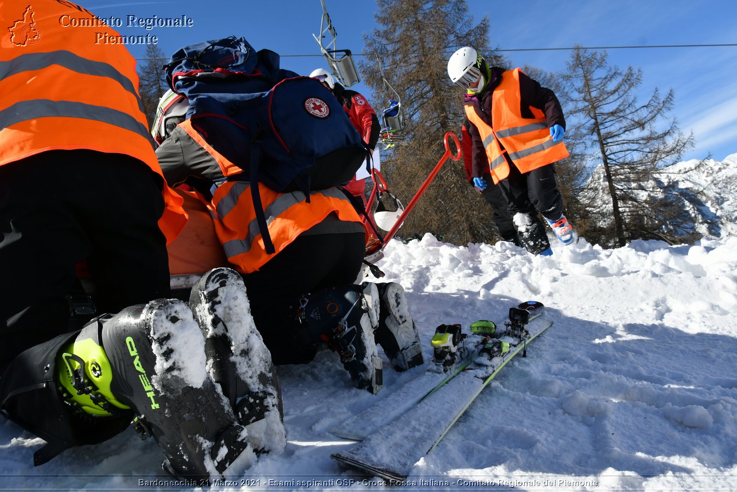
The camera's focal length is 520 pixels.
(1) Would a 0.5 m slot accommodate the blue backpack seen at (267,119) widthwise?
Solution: Yes
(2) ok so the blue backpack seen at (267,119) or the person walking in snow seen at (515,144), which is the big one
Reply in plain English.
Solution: In reality, between the blue backpack seen at (267,119) and the person walking in snow seen at (515,144), the bigger object is the person walking in snow.
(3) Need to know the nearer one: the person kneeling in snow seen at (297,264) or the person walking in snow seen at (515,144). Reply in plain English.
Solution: Looking at the person kneeling in snow seen at (297,264) and the person walking in snow seen at (515,144), the camera sits closer to the person kneeling in snow.
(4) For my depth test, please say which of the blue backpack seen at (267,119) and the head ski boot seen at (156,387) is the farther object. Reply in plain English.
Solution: Looking at the blue backpack seen at (267,119) and the head ski boot seen at (156,387), the one further back is the blue backpack.
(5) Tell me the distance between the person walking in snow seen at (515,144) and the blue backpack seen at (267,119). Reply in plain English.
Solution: Between the person walking in snow seen at (515,144) and the blue backpack seen at (267,119), the distance is 2.43 m.
